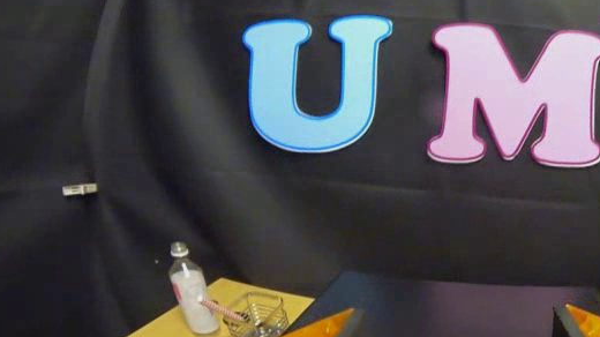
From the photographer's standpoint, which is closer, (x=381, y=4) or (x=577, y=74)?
(x=577, y=74)

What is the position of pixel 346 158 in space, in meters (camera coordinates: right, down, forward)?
(0.094, -0.023, 0.767)

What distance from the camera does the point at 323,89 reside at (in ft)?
2.528

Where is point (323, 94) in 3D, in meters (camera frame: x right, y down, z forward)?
(0.043, -0.174, 0.772)

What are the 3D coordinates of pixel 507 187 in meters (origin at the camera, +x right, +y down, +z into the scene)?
(0.393, 0.045, 0.647)

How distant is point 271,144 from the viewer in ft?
2.730

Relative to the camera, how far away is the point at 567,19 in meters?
0.554

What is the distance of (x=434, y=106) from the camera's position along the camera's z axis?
685mm

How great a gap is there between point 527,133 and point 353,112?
0.350 metres

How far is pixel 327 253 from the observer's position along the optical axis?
2.662 ft

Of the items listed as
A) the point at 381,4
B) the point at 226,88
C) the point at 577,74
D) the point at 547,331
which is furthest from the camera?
the point at 226,88

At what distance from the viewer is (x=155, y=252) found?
38.56 inches

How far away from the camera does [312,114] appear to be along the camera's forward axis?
78.7 centimetres

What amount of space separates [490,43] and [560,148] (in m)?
0.278

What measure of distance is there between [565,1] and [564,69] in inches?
6.89

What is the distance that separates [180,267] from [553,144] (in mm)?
726

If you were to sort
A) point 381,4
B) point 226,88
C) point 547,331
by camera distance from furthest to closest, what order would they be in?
point 226,88 > point 381,4 > point 547,331

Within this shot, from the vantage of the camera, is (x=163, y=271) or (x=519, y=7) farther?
(x=163, y=271)

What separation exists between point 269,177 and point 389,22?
0.450 metres

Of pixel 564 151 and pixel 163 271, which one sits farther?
pixel 163 271

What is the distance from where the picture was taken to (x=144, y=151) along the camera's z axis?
0.988 m

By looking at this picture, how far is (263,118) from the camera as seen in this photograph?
831mm

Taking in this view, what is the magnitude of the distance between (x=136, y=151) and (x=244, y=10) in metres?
0.502
